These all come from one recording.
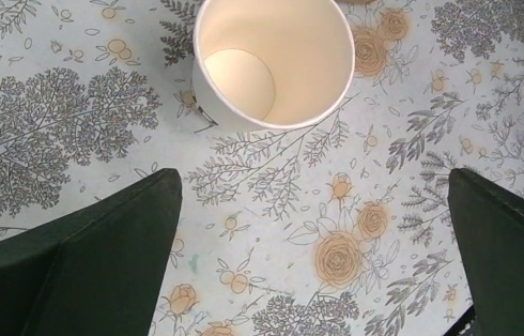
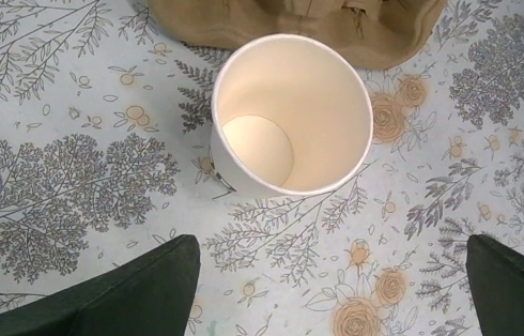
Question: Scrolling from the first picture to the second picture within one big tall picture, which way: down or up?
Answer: Up.

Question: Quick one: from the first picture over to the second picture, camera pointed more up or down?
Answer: Up.

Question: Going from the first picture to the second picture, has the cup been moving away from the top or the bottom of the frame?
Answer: The top.

